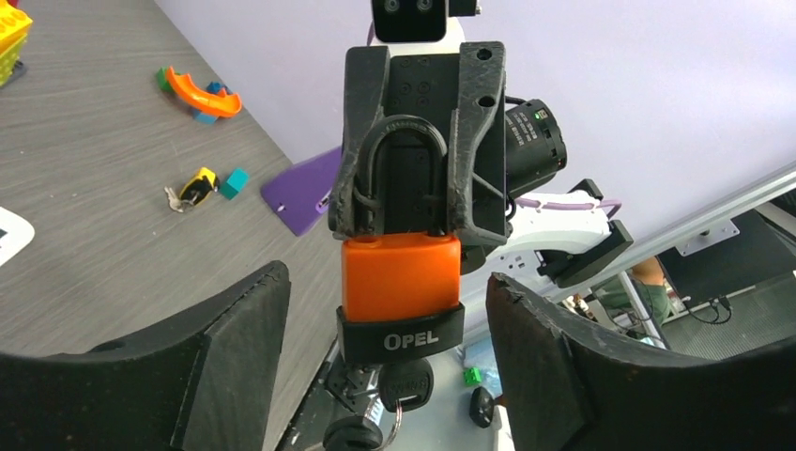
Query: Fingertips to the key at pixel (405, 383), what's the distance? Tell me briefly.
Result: Looks like 0.042 meters.
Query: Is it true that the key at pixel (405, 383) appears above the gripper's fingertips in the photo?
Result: No.
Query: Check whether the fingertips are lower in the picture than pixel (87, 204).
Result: Yes.
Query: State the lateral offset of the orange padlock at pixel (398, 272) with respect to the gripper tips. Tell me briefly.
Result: About 0.003 meters right.
